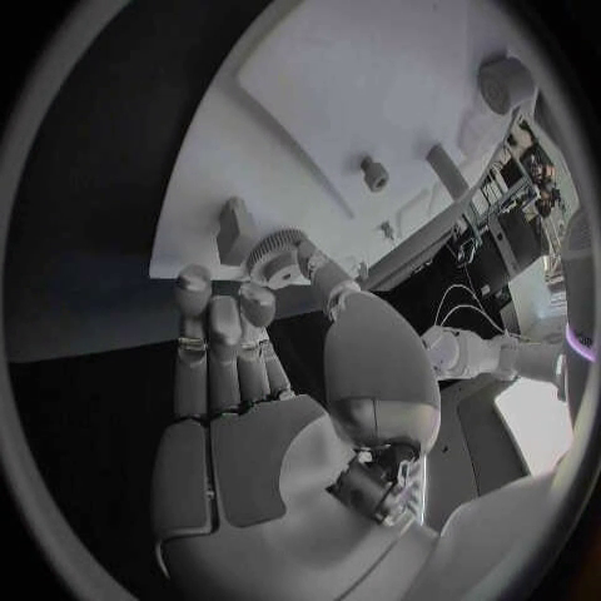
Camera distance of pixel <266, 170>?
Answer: 8.0 cm
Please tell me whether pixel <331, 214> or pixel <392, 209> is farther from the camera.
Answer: Pixel <392, 209>
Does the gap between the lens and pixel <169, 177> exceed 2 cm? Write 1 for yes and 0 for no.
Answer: 1
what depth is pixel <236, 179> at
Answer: 7.6 cm
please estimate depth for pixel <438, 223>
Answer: 35.0 cm
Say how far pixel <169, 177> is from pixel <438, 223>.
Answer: 55.6 cm
